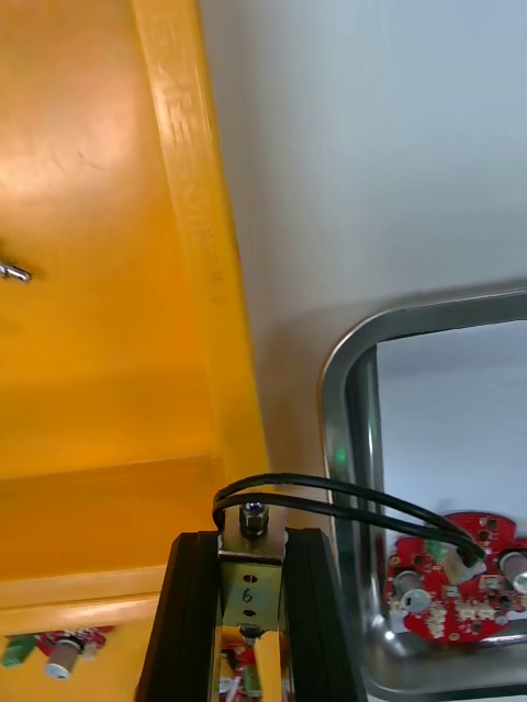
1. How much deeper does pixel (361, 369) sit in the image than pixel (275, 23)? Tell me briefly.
Estimated 0.043 m.
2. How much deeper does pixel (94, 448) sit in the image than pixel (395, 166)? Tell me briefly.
Estimated 0.046 m.
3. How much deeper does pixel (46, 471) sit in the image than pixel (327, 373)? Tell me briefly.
Estimated 0.051 m.
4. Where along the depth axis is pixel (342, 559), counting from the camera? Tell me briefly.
Maybe 0.226 m.
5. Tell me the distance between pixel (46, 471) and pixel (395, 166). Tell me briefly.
Looks like 0.233 m.
